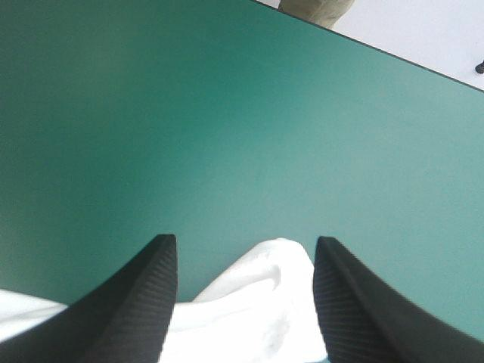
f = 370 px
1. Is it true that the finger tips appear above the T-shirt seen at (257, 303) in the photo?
Yes.
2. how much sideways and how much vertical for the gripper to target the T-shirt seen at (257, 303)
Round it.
Right by 0.01 m, then down by 0.12 m.
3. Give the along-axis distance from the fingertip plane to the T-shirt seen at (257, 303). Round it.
0.11 m.
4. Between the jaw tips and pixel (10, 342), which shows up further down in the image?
Pixel (10, 342).
